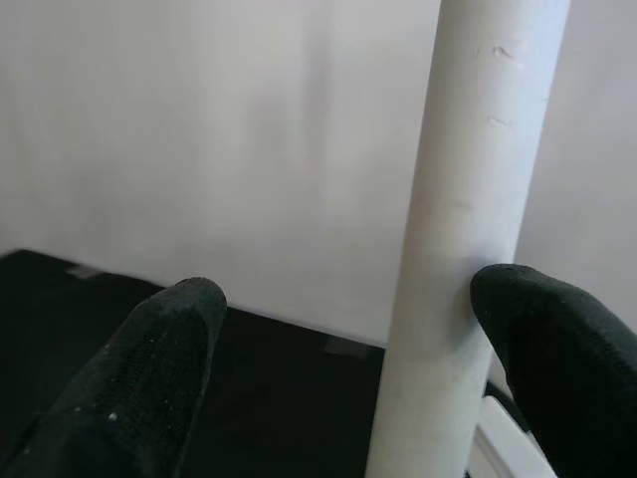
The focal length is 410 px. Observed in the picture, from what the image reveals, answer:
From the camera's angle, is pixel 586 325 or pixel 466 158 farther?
pixel 466 158

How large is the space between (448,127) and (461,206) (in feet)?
0.06

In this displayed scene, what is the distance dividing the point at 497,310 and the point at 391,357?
35 millimetres

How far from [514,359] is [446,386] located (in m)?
0.03

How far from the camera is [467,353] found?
0.331 ft

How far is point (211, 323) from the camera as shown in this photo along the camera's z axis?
90 mm

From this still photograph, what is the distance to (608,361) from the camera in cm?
6.2

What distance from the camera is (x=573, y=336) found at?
68 millimetres

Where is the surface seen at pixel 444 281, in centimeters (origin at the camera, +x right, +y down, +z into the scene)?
(3.0, 1.1, 10.0)

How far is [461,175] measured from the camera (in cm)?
9.5

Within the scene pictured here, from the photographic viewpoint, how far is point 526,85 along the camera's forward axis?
0.299 feet

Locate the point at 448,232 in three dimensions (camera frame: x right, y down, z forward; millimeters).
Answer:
(30, -1, 98)

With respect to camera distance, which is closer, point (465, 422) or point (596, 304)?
point (596, 304)

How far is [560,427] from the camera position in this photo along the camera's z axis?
0.220 feet

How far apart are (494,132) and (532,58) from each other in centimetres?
1.8

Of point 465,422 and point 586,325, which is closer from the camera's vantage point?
point 586,325

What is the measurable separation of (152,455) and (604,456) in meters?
0.07

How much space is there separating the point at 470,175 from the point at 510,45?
29 millimetres

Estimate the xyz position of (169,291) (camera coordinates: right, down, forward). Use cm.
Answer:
(-3.2, 1.1, 8.6)

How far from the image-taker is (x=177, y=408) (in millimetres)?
70

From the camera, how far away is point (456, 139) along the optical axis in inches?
3.72
